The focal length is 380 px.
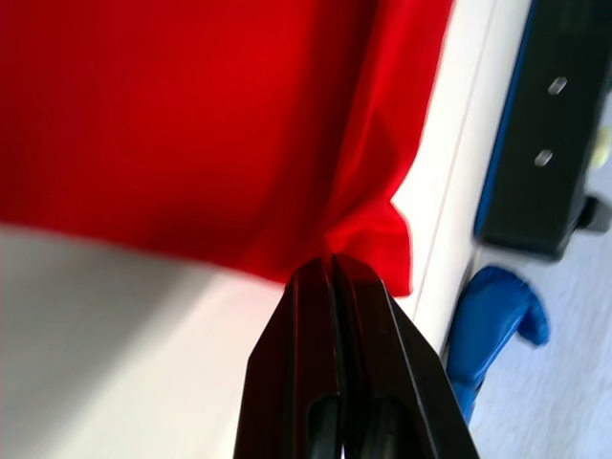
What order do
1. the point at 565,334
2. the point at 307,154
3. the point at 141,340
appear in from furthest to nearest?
the point at 565,334 → the point at 307,154 → the point at 141,340

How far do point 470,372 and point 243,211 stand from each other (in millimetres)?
449

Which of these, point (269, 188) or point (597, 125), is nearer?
point (269, 188)

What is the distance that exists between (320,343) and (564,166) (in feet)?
1.569

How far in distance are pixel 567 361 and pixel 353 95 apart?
24.83 inches

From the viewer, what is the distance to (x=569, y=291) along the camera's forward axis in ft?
1.862

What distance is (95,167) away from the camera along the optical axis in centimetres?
8.6

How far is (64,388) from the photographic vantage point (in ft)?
0.263

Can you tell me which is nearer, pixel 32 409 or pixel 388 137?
pixel 32 409

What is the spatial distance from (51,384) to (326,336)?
6.1 cm

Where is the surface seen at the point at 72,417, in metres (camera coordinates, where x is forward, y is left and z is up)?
(0.081, 0.051, -0.041)

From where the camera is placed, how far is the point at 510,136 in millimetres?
462

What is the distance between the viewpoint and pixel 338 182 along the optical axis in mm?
114

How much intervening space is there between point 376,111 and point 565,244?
0.442 m

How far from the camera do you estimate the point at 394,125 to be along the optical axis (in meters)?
0.126

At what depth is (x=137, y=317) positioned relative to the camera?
0.083 meters

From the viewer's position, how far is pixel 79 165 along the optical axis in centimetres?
8.4

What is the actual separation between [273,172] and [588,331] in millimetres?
641

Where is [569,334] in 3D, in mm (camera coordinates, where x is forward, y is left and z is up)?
(565, -395, -162)

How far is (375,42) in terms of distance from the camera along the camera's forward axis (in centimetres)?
12.5

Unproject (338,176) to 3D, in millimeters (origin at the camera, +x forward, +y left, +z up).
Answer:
(115, -9, 15)

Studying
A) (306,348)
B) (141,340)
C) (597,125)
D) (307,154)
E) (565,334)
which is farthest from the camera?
(565,334)

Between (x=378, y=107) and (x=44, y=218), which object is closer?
(x=44, y=218)
